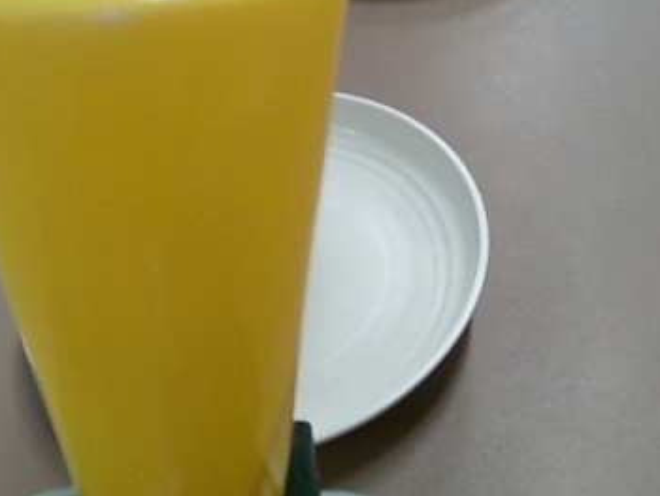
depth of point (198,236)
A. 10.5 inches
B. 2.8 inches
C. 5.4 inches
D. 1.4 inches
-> B
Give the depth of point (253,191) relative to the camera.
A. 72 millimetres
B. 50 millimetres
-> A
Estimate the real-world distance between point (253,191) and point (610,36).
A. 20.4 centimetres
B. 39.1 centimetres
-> B
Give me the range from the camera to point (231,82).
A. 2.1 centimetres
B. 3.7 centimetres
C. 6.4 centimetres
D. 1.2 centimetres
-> C
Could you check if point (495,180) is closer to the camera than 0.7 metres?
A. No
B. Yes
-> B
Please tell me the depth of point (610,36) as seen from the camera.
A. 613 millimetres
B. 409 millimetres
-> B
